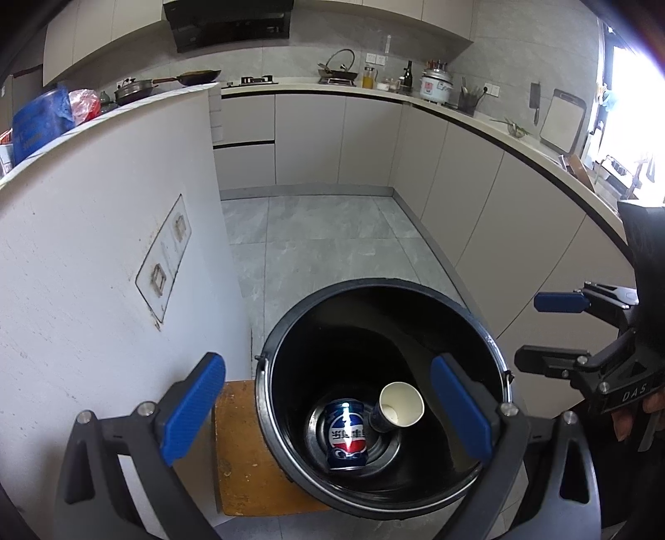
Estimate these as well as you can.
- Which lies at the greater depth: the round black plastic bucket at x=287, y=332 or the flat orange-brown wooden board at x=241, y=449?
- Farther: the flat orange-brown wooden board
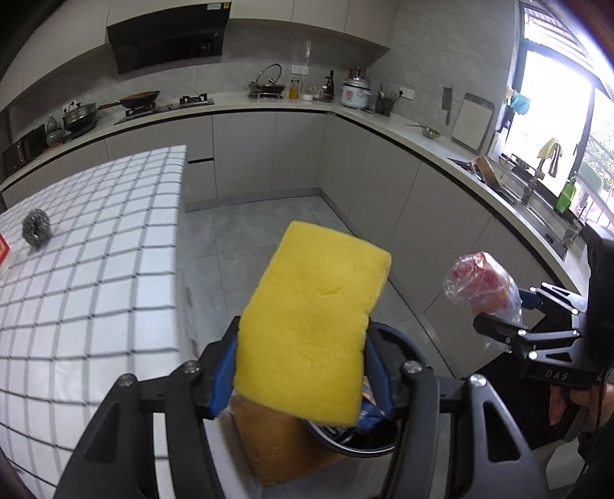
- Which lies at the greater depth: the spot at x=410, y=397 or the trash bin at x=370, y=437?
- Farther: the trash bin at x=370, y=437
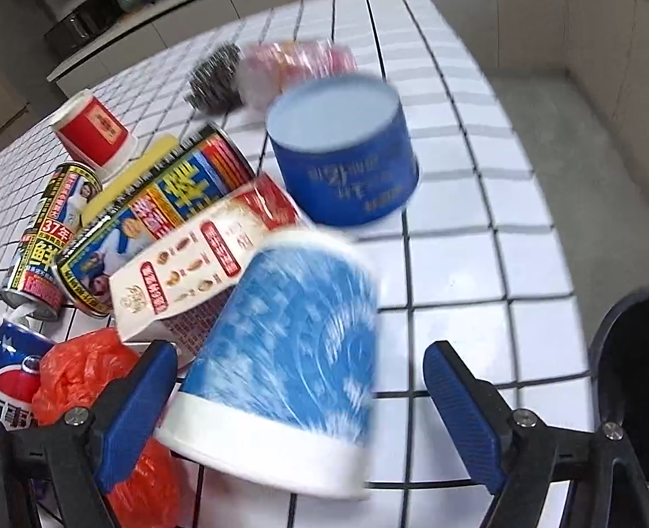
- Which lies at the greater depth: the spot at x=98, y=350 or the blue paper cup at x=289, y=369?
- Farther: the spot at x=98, y=350
